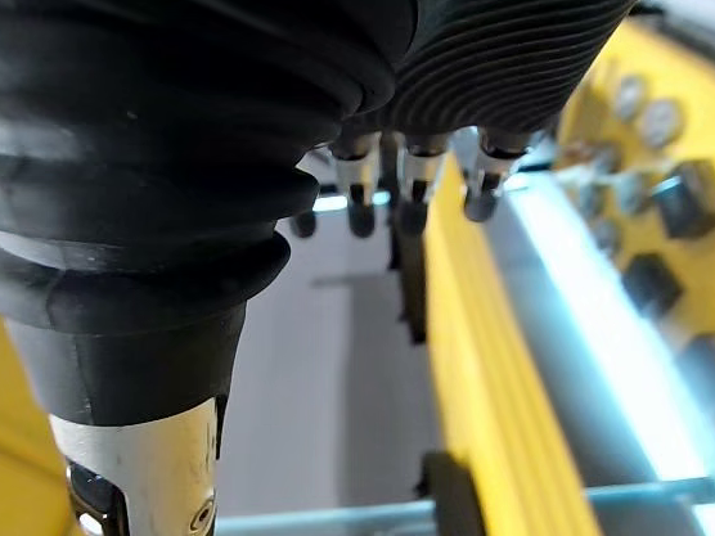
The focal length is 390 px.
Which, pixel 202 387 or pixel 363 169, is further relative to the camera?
pixel 363 169

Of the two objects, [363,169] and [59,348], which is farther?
[363,169]

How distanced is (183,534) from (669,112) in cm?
87.9

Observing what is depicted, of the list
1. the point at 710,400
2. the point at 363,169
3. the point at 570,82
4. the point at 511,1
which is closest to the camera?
the point at 511,1

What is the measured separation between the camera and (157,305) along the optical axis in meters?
0.053

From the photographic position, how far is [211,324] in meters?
0.062

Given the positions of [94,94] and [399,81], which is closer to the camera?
[94,94]

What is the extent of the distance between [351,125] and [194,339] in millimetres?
69

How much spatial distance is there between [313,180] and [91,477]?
0.065 m

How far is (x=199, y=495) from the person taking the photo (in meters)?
0.082

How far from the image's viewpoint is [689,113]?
625 millimetres

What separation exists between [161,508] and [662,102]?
0.895 meters

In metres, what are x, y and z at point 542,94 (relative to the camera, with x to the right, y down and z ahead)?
(0.041, -0.039, 0.088)

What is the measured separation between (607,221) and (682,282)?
230 millimetres

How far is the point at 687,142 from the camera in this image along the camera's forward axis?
633 millimetres

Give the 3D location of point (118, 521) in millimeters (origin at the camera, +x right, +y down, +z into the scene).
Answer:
(-45, 48, 72)

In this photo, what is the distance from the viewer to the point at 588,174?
3.011 ft

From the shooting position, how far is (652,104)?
2.308 feet

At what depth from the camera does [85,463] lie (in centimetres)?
6.7

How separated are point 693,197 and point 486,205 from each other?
642 mm

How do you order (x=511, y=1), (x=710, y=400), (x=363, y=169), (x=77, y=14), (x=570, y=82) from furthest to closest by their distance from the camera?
(x=710, y=400) > (x=363, y=169) > (x=570, y=82) > (x=511, y=1) > (x=77, y=14)

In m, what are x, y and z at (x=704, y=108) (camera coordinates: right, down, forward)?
(0.535, -0.246, 0.600)

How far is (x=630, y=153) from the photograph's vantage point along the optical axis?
0.769 meters
